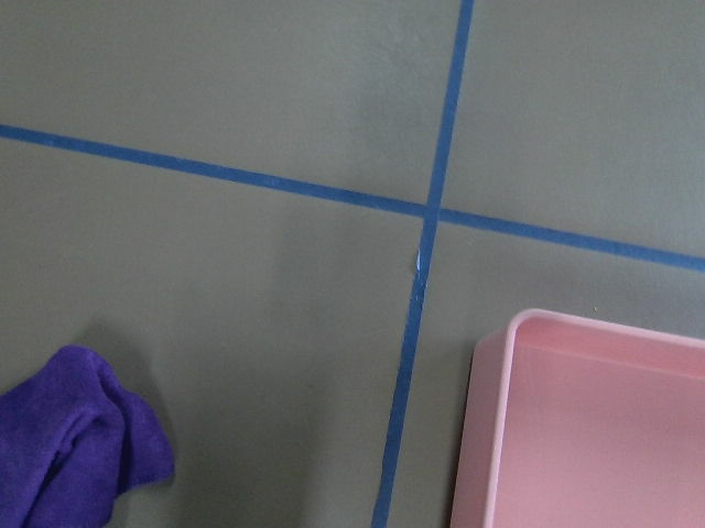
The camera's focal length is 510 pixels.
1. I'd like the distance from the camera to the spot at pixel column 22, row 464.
285 mm
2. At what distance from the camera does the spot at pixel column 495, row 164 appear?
384 mm
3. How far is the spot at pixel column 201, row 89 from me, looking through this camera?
391 mm
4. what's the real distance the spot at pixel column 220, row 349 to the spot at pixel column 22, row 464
129 mm
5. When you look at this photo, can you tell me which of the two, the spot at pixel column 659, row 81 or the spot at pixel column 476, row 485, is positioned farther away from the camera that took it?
the spot at pixel column 659, row 81
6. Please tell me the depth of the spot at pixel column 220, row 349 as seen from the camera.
358 mm
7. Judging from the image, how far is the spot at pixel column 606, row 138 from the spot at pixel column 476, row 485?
275 mm
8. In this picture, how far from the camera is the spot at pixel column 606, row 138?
389 mm
